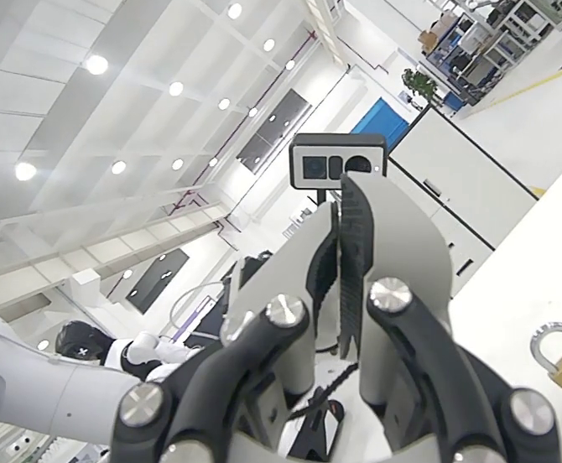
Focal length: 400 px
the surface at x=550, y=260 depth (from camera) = 0.44 metres.
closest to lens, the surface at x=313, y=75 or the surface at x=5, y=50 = The surface at x=5, y=50.
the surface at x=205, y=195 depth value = 7.28 metres.
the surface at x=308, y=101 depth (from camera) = 6.78 metres.
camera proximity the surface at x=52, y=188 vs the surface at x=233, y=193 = The surface at x=52, y=188.
